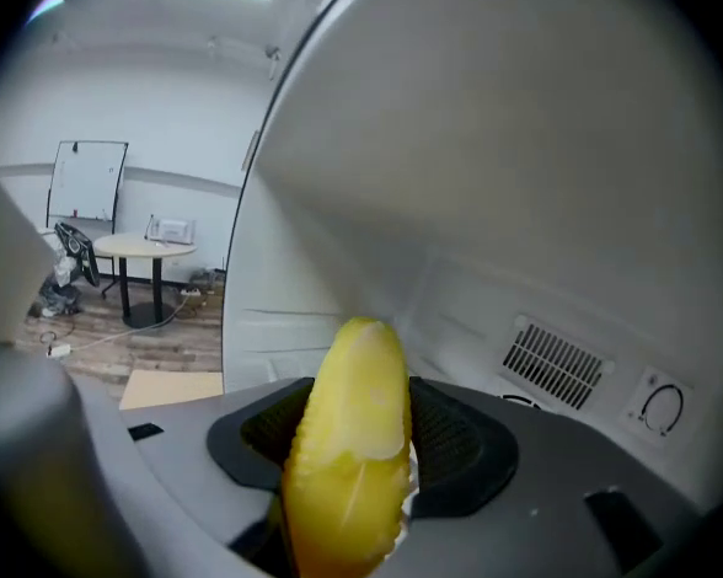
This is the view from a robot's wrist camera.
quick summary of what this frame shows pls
A gripper holds a yellow corn cob inside a white compartment with a slotted vent, with a room with a round table and a whiteboard visible to the left.
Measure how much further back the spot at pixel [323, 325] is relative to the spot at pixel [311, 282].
2.2 centimetres
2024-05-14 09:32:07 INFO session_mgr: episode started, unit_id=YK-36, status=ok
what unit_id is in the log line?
unit_id is YK-36
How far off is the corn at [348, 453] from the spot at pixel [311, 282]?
11.3 centimetres
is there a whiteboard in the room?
Yes, there's a whiteboard on a stand against the back wall.
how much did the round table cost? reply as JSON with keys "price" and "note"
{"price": null, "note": "can't tell the table's price from a photo"}
